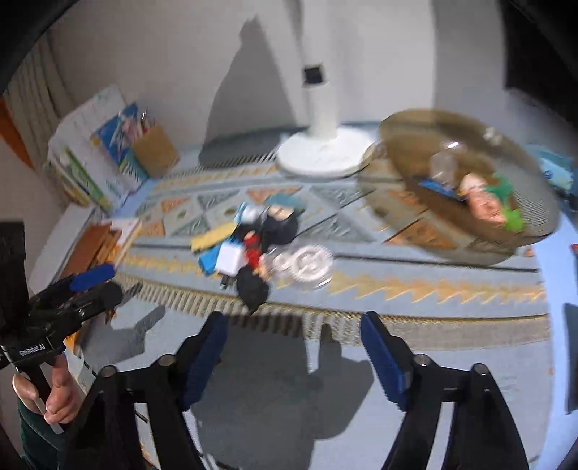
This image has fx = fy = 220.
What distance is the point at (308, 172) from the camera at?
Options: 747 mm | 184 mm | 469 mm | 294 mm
294 mm
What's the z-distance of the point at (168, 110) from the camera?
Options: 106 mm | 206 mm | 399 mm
399 mm
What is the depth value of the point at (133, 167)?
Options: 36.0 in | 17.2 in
17.2 in
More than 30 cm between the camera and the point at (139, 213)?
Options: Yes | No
Yes
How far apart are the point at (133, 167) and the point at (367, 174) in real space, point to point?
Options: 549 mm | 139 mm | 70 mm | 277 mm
549 mm
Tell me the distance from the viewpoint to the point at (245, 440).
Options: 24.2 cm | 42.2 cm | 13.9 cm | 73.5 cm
13.9 cm
